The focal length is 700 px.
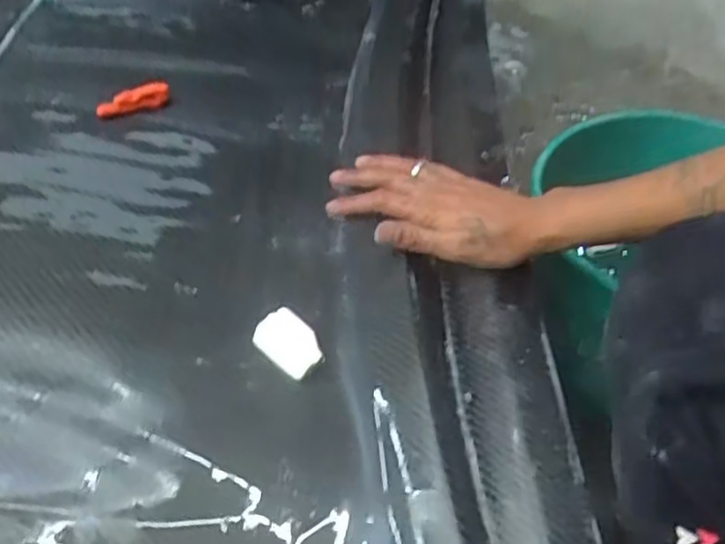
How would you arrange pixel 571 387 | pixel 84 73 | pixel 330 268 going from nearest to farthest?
pixel 330 268, pixel 84 73, pixel 571 387

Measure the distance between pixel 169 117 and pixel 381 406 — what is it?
33.4cm

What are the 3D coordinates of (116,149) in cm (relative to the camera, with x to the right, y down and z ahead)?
(-20.6, -10.3, 58.4)

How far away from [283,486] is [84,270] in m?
0.211

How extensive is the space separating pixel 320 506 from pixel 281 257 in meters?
0.199

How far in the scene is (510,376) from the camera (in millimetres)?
484

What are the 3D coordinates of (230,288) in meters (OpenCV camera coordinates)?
(-0.096, 0.012, 0.507)

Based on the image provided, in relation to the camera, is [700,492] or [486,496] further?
[486,496]

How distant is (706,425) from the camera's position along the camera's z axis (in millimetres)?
332

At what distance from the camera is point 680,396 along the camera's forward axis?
0.330 metres

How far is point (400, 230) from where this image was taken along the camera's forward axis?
529mm

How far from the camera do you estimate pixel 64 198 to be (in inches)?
20.95

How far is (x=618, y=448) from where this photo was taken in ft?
1.277

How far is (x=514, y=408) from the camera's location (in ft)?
1.521

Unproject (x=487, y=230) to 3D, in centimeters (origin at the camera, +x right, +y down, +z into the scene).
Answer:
(9.5, -3.2, 52.5)

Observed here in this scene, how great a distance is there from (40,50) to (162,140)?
182 mm

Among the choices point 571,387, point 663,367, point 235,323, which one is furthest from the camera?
point 571,387

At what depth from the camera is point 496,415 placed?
467 millimetres

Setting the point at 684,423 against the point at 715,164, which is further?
the point at 715,164

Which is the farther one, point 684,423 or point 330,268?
point 330,268

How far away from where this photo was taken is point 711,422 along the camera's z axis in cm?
33.0

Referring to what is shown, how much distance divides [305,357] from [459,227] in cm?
15.7

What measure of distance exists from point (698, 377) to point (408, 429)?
0.588ft
